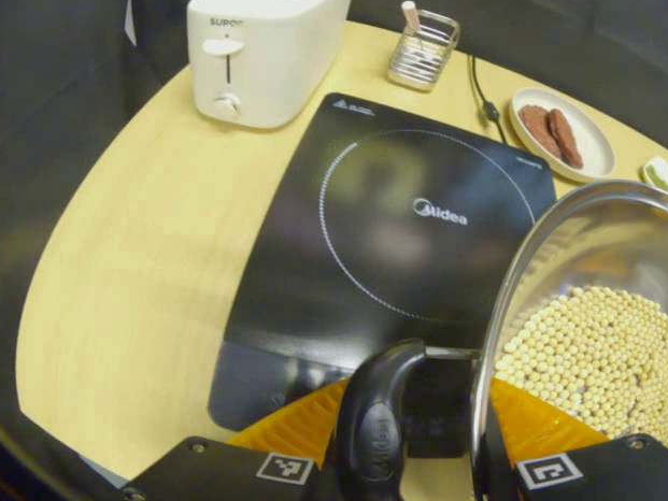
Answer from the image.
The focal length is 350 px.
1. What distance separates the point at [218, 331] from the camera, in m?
0.21 metres
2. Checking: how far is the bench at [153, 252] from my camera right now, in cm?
22 centimetres
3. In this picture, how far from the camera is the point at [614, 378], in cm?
16 centimetres
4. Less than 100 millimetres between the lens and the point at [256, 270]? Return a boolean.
False
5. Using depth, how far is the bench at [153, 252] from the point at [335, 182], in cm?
14 centimetres
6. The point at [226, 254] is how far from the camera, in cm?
23 centimetres
